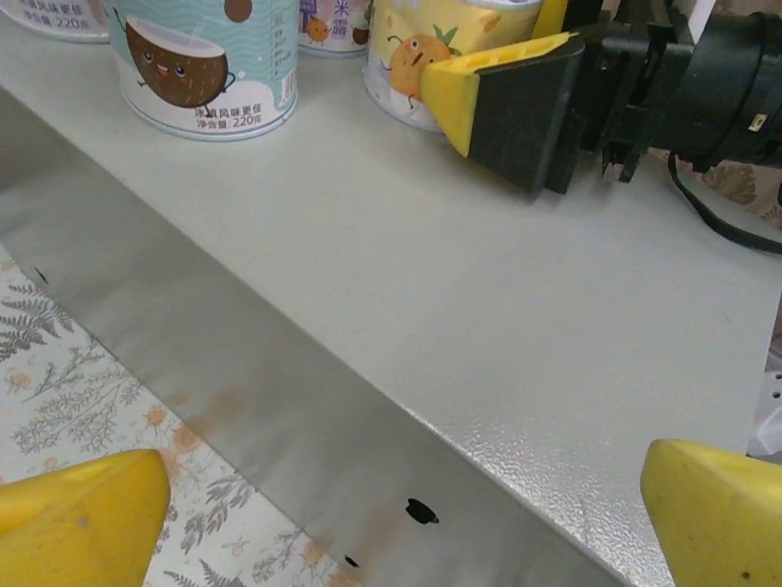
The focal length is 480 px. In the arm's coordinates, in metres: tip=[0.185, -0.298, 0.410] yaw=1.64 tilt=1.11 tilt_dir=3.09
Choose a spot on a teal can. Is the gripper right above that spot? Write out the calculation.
Teal can: pixel (208, 66)
Going straight down, the gripper lands at: (369, 517)
Offset right in the picture: about -0.068 m
Offset up in the picture: about 0.140 m
Picture right, in the arm's axes = (cos(yaw), sin(yaw)) = (cos(1.64), sin(1.64)) = (-0.069, 0.998)
Picture up, in the arm's axes = (-sin(yaw), cos(yaw)) = (-0.998, -0.069)
Move = offset right * picture right + offset up * picture up = -0.068 * (-0.069, 0.998) + 0.140 * (-0.998, -0.069) = (-0.135, -0.078) m
Target = tip + move = (0.185, -0.298) + (-0.135, -0.078) = (0.050, -0.376) m
Distance to move = sqrt((-0.135)^2 + (-0.078)^2) = 0.156 m
Lined up (within 0.02 m)? 0.156 >= 0.02, so no
